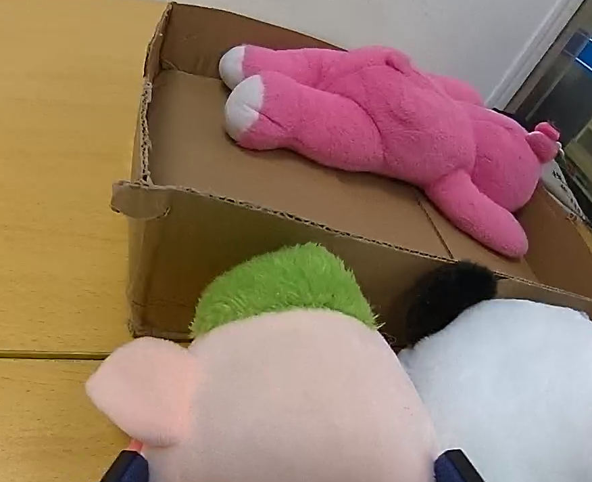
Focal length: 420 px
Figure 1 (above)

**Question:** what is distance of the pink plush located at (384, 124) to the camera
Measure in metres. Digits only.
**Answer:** 0.34

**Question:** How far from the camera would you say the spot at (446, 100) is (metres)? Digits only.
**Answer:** 0.34

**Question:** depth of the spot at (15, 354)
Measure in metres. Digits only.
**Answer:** 0.14

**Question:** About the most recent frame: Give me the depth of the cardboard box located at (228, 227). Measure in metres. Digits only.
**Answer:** 0.14

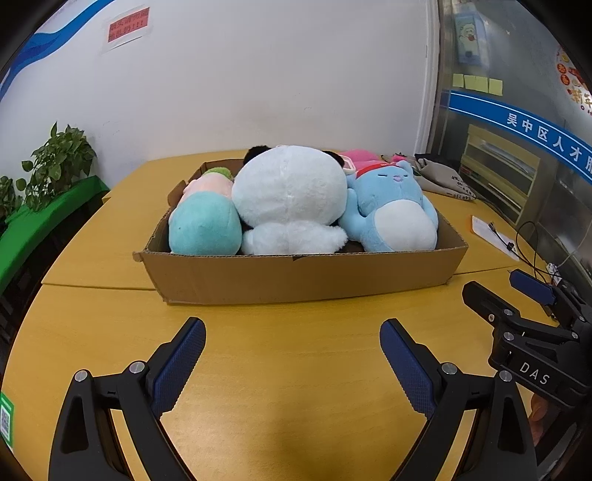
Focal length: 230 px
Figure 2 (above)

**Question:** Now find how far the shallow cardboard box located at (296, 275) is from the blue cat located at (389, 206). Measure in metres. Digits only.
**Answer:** 0.17

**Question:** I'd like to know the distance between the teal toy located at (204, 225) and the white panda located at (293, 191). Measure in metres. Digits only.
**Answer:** 0.11

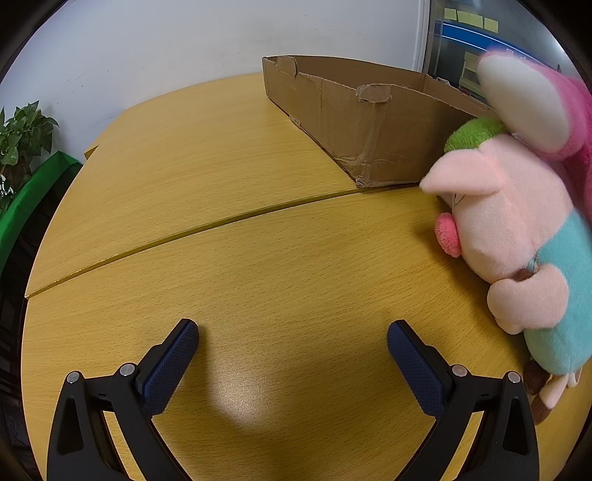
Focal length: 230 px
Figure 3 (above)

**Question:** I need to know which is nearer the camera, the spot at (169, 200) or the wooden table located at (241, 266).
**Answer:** wooden table located at (241, 266)

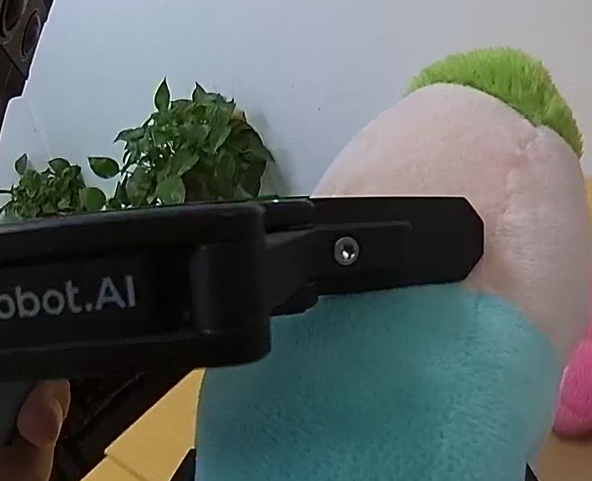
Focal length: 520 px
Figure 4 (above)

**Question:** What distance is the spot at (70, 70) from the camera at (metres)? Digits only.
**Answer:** 1.69

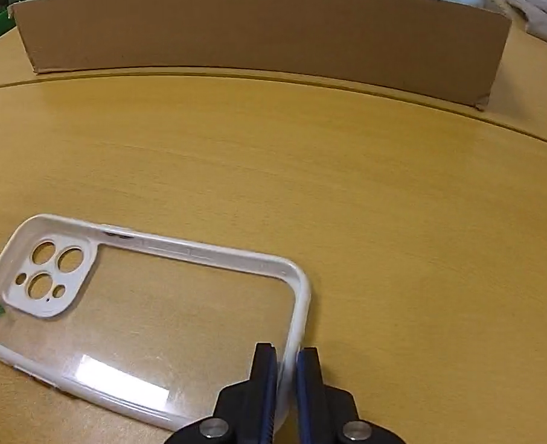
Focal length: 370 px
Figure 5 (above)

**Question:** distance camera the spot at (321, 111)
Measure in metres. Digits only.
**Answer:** 0.24

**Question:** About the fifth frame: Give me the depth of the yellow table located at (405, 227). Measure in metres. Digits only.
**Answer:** 0.17

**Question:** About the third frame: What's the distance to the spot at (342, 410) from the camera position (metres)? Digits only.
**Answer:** 0.09

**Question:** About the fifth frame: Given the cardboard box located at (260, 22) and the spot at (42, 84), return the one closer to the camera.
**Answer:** cardboard box located at (260, 22)

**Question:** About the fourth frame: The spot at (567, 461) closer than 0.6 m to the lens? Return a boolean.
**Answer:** True

